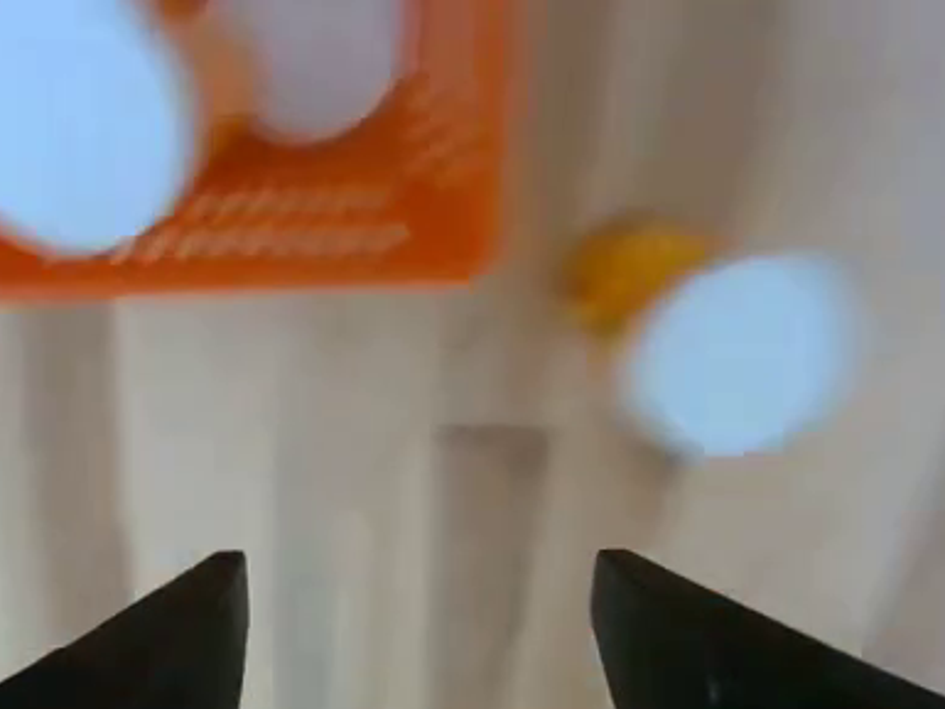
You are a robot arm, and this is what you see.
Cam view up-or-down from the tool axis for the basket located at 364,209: Up
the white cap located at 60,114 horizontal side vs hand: Left
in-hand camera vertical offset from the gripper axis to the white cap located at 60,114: 63 mm up
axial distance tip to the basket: 90 mm
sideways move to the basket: 9 mm to the left
